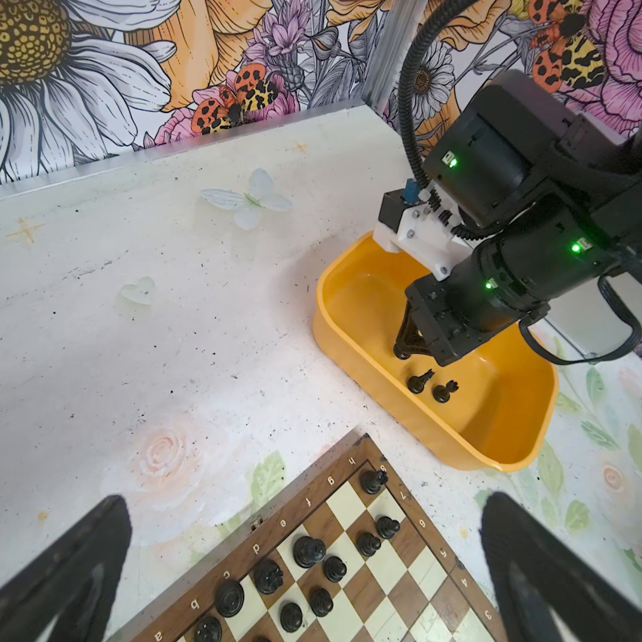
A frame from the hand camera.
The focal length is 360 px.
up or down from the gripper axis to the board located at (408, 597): down
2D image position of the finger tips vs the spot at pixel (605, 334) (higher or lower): lower
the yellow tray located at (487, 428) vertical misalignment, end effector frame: down: 7.5 inches
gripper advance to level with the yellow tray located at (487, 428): 9.0 inches
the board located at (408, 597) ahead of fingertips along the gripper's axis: 3.8 inches
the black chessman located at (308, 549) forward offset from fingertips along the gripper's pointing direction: 4.2 inches
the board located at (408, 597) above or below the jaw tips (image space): below
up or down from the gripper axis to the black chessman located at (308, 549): down
